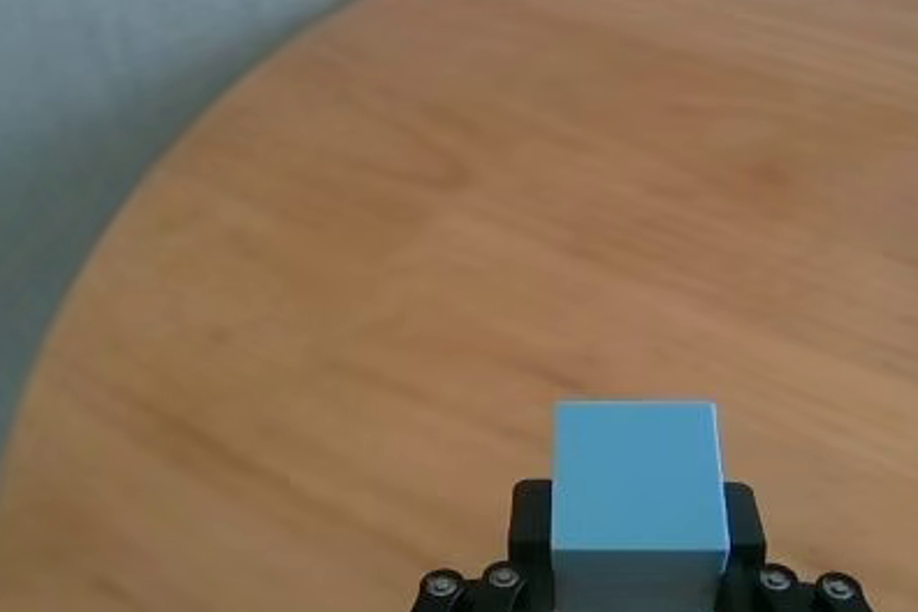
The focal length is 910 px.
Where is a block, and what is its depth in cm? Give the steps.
Pixel: (640, 541)
Edges: (552, 511), (724, 511)
Size in pixels = 724 − 552 = 172 px
True size ≈ 2.8 cm
Depth = focal length × true size / size in pixels = 910 × 2.8 / 172 = 14.8 cm
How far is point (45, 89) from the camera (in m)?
0.365
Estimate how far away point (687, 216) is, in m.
0.293
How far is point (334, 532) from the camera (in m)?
0.213
